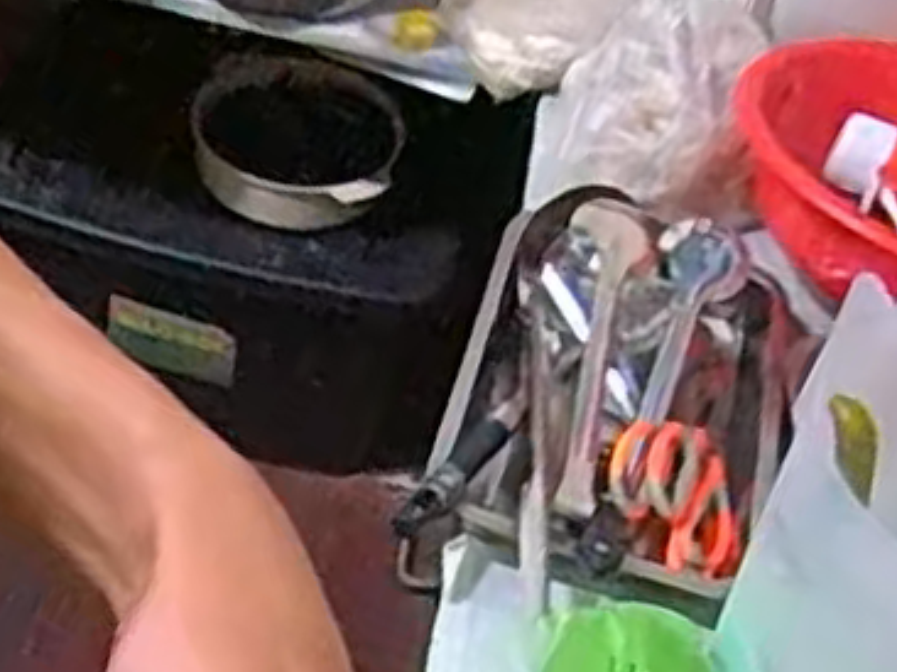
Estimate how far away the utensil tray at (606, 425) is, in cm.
94.4
